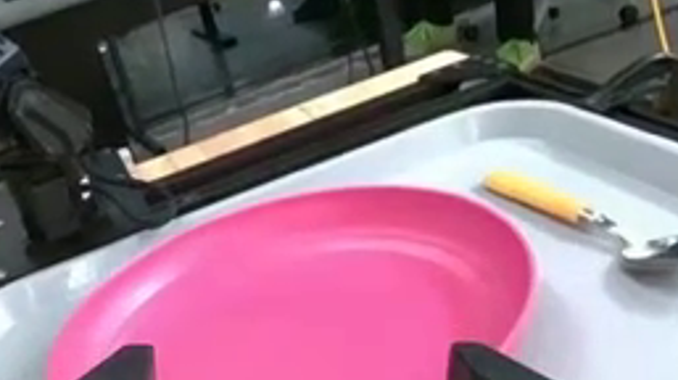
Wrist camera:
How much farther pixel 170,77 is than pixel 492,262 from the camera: 295.1 cm.
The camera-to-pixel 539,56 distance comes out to 328.6 cm.
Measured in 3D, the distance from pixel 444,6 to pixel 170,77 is 113.2 cm.
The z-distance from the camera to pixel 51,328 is 52.9 cm.
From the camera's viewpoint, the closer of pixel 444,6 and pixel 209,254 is pixel 209,254.
